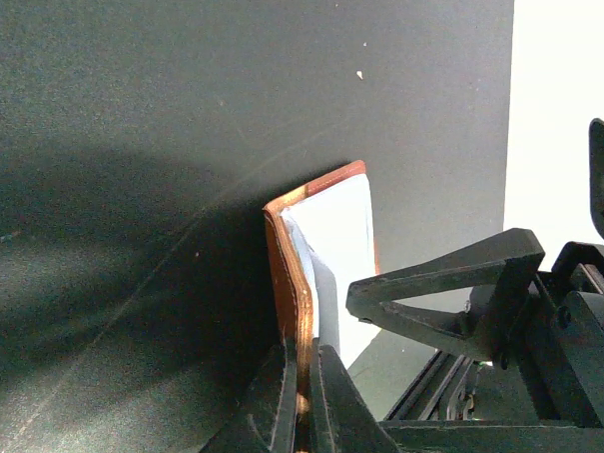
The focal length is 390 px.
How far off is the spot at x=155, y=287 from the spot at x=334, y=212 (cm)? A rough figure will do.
9 cm or so.
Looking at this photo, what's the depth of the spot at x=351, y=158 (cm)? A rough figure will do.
Maybe 21 cm.
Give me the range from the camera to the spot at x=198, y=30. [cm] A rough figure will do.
12 cm, roughly.
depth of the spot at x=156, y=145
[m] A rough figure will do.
The depth is 0.11 m.
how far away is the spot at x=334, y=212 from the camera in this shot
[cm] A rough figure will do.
It's about 18 cm away.
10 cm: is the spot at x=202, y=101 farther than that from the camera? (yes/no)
yes
